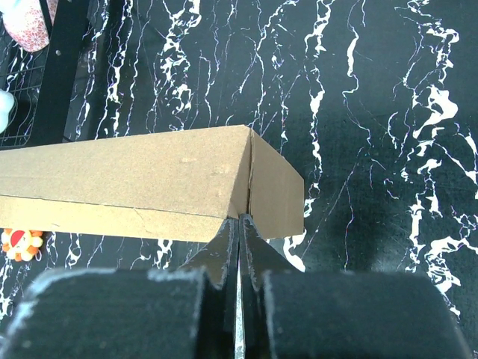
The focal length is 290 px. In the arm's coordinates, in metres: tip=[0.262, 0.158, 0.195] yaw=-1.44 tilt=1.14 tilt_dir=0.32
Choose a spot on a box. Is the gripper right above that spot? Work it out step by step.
Box: pixel (168, 185)
Going straight down, the gripper lands at: (272, 229)
Gap right in the image ≈ -0.032 m
Gap up in the image ≈ 0.017 m
Image right, in the arm's axes = (cos(yaw), sin(yaw)) = (cos(-1.44), sin(-1.44)) = (0.130, -0.991)
Image up, in the arm's axes = (-sin(yaw), cos(yaw)) = (0.991, 0.130)
Move = gap right · image right + gap up · image up = -0.032 · (0.130, -0.991) + 0.017 · (0.991, 0.130) = (0.013, 0.034) m
Goal = tip + move = (0.262, 0.158) + (0.013, 0.034) = (0.275, 0.192) m
Length of the move = √(0.013² + 0.034²) = 0.036 m
Lined up (within 0.02 m)? 0.036 ≥ 0.02, so no
